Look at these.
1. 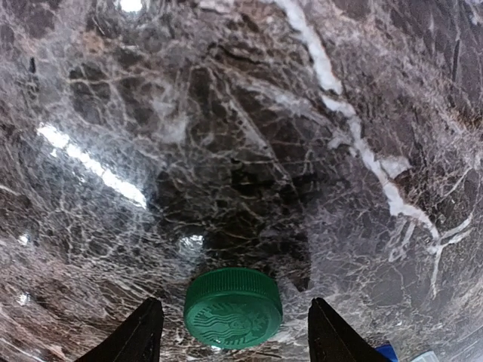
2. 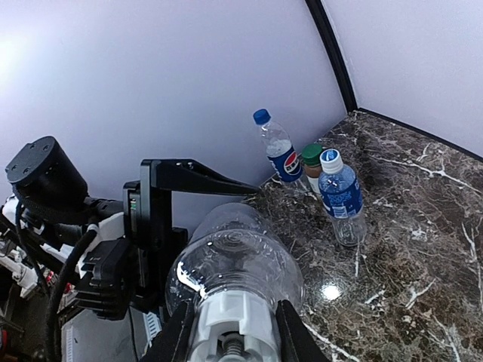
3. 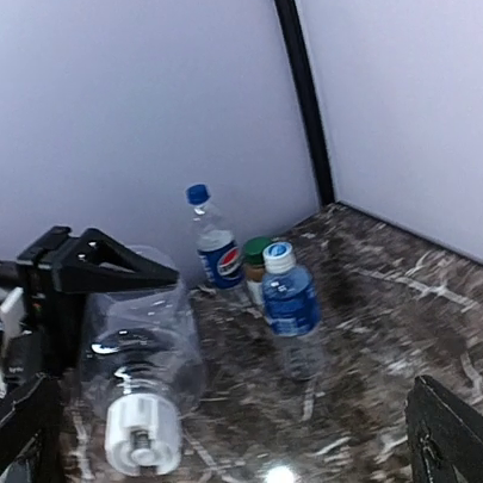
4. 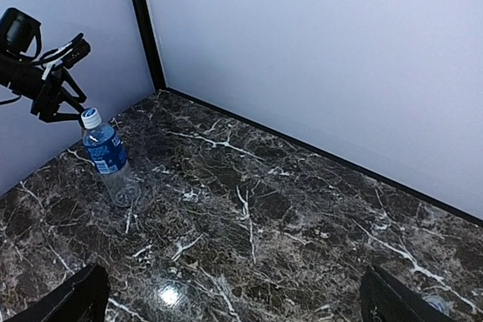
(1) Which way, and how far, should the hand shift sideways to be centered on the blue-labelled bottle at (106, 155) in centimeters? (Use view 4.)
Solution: 21.6 centimetres left
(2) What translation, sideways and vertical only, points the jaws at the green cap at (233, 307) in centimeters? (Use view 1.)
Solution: 0.1 centimetres left; 1.0 centimetres up
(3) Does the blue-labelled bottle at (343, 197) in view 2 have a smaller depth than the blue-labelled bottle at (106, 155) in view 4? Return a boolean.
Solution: true
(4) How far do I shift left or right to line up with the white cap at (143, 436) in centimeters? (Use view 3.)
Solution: 3.9 centimetres left
